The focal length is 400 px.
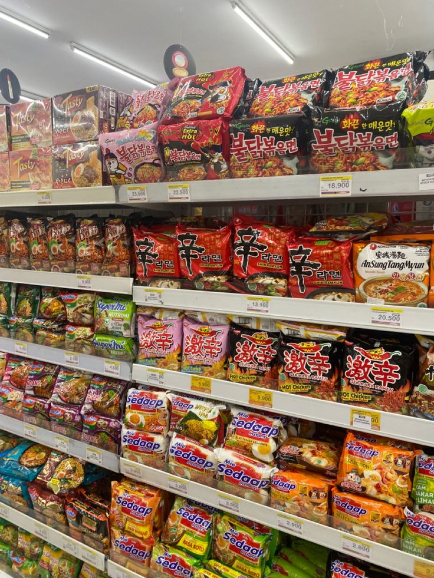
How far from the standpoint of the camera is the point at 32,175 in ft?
6.38

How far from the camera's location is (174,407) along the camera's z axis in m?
1.62

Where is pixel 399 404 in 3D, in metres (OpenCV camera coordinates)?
(0.55, 0.35, 1.20)

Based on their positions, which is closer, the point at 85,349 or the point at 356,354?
the point at 356,354

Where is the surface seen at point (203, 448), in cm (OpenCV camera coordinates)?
(-5, 61, 153)

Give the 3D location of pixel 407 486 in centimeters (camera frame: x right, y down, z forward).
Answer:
(58, 60, 121)

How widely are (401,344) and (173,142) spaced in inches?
40.6

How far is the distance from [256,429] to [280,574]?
0.55m

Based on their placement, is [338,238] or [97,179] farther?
[97,179]

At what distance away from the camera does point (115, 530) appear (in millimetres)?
1689

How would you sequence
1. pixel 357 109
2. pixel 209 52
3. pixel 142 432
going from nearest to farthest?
pixel 357 109 → pixel 142 432 → pixel 209 52

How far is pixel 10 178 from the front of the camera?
6.64 feet

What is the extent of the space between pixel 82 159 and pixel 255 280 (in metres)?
0.95

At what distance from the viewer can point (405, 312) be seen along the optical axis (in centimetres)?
113

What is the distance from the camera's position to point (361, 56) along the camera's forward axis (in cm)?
222

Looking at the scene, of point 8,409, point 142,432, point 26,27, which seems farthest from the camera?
point 26,27

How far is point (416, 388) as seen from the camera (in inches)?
47.1

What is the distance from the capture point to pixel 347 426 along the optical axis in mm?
1254

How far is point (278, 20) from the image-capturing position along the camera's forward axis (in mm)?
3721

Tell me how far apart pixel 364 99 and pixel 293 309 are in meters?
0.68

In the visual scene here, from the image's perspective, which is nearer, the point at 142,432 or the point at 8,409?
the point at 142,432

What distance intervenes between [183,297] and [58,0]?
152 inches

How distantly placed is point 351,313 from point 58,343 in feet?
4.68
